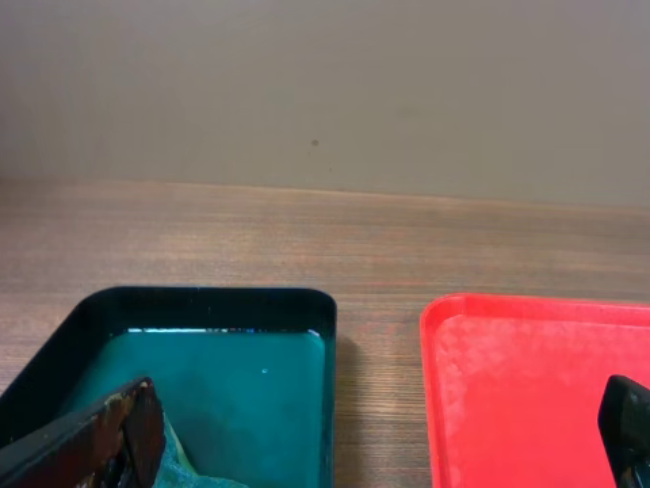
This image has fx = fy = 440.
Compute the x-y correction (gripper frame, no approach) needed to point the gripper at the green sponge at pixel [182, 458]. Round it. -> 12 centimetres to the left, then 15 centimetres down.
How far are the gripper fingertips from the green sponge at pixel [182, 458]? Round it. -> 22 centimetres.
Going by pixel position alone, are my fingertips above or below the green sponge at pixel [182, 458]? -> Above.
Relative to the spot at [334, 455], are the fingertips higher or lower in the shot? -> Higher.
